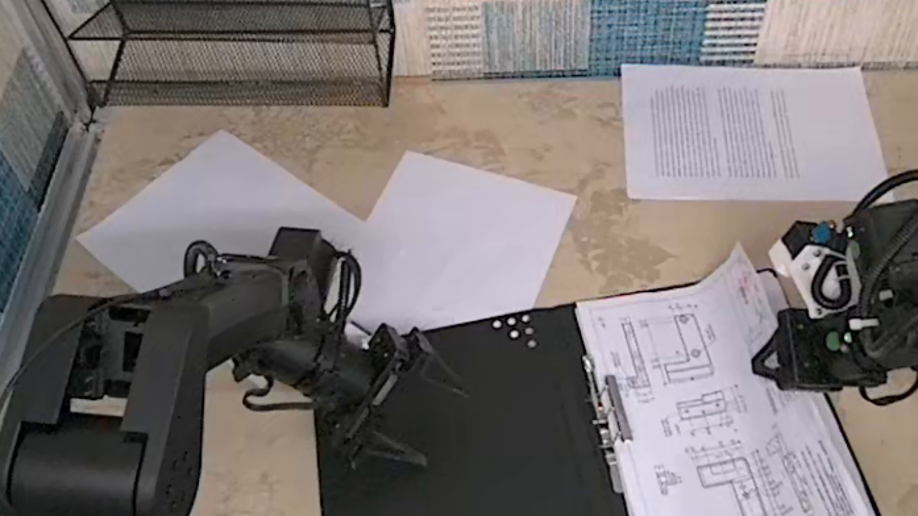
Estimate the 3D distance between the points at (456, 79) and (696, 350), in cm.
47.8
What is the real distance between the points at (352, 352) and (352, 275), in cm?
7.0
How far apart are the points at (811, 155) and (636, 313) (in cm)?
30.8
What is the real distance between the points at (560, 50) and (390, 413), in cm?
55.0
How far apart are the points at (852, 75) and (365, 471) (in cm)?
76.2
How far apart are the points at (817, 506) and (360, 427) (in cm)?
39.4
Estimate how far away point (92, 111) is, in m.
1.25
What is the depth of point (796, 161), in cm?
115.3
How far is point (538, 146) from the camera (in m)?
1.18
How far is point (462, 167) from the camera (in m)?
1.15
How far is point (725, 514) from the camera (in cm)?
89.0
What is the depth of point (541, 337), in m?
1.00
